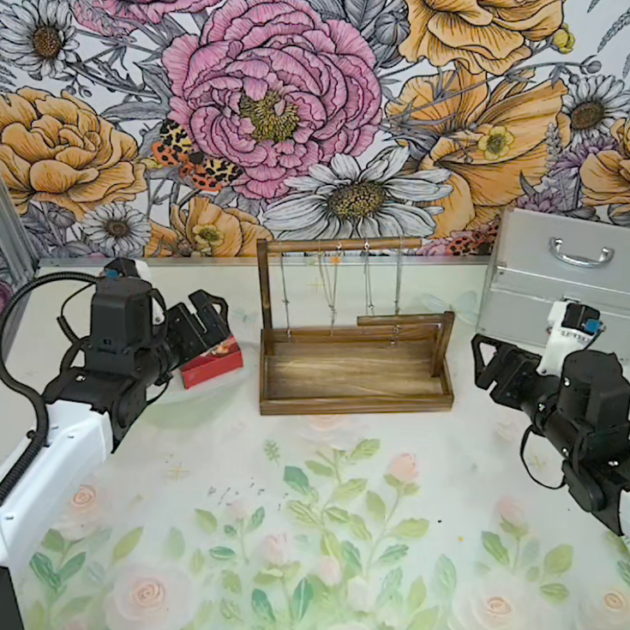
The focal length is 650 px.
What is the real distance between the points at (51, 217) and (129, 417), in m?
0.713
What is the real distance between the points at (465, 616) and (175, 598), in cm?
37.6
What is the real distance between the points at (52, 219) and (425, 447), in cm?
78.6
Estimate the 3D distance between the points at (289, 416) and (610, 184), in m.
0.698
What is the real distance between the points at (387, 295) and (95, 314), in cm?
50.9
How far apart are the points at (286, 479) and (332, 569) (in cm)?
14.4
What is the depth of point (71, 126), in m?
1.055
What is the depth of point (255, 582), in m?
0.861
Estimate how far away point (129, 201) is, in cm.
117.7
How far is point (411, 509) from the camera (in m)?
0.937
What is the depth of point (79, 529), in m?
0.910
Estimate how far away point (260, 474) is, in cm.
96.0
